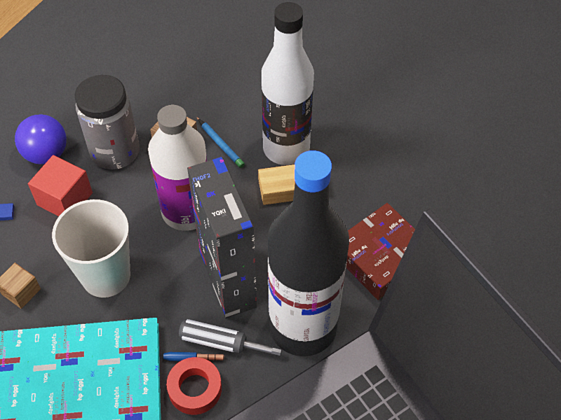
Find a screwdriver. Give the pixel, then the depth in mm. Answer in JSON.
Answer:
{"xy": [220, 337], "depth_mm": 910}

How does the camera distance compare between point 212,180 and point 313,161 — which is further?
point 212,180

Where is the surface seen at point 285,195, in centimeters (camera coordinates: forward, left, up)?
(102.2, -0.6, 1.7)

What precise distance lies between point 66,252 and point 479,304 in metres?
0.444

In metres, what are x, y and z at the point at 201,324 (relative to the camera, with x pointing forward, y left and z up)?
(0.919, 0.086, -0.124)

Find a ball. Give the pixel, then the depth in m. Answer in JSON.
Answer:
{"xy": [40, 138], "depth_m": 1.017}

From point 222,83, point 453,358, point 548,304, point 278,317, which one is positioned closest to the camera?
point 453,358

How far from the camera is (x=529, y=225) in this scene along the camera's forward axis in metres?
1.017

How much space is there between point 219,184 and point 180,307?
18.8 centimetres

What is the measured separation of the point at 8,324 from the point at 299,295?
0.353m

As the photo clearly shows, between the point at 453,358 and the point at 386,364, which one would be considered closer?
the point at 453,358

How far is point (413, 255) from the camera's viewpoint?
0.808 m

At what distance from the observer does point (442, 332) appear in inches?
32.01

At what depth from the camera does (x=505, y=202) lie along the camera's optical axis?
40.77 inches

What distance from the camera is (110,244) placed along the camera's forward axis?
0.970 m

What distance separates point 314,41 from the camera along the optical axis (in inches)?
46.54

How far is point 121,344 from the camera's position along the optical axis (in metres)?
0.913

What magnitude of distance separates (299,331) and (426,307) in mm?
135

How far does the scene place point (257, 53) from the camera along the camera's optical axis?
1169 millimetres
